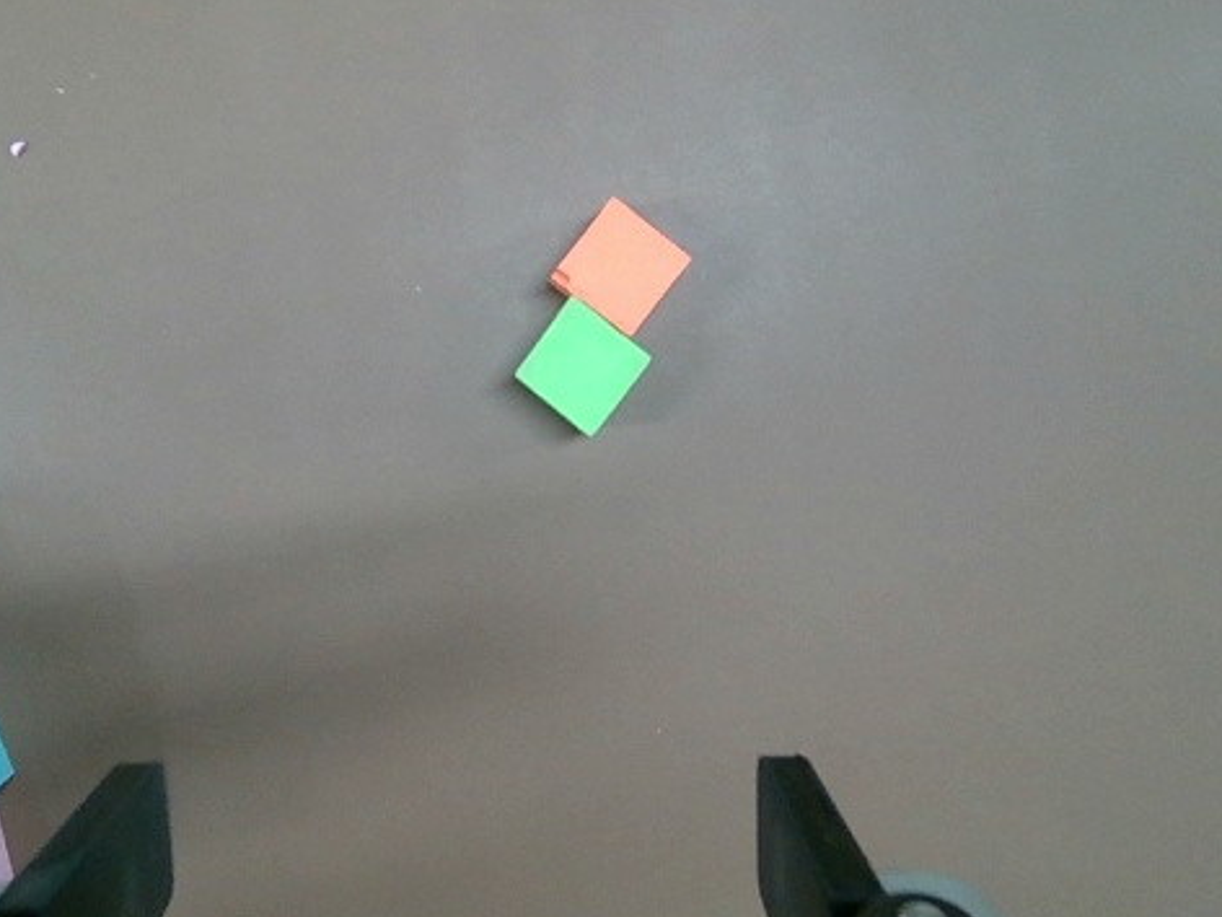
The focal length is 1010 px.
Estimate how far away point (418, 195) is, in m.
0.641
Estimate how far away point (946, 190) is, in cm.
64.0
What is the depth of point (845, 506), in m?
0.652
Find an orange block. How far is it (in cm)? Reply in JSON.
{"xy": [620, 268], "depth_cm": 58.3}
